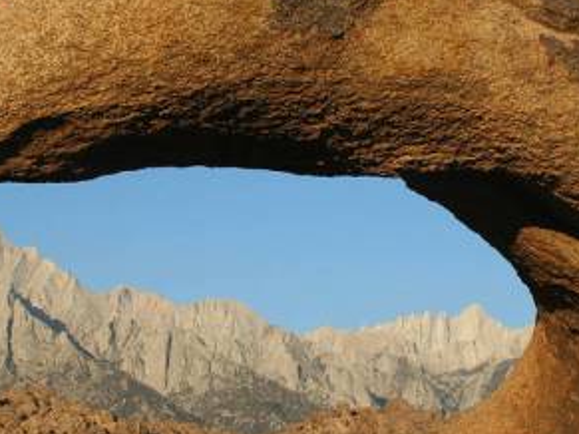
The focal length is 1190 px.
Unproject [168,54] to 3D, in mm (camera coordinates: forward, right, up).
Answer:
(3526, -354, 475)

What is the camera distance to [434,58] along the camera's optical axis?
378 centimetres

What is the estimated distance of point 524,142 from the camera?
4.03 m

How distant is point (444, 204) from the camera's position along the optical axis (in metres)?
5.03

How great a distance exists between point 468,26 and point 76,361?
161ft

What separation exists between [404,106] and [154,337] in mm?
53225

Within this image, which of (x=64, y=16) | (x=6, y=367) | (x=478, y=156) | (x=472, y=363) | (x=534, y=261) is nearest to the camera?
(x=64, y=16)

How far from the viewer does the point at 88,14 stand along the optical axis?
11.3 feet

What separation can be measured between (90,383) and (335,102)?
4448 centimetres

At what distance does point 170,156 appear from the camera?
4.18m

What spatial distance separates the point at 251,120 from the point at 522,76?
90 cm

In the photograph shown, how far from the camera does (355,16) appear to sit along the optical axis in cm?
369

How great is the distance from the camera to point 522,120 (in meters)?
3.96

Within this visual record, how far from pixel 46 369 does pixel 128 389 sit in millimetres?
6335

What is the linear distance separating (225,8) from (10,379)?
48.6m

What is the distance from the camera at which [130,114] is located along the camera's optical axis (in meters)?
3.70

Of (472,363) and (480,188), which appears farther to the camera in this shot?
(472,363)

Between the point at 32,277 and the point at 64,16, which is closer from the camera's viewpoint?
the point at 64,16

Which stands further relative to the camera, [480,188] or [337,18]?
[480,188]

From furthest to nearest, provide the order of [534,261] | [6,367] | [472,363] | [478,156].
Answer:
1. [472,363]
2. [6,367]
3. [534,261]
4. [478,156]

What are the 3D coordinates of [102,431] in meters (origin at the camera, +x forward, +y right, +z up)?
(14.58, -2.26, -2.59)

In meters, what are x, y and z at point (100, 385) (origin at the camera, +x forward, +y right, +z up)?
(46.66, -7.31, -6.52)

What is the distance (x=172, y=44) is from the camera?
351 cm
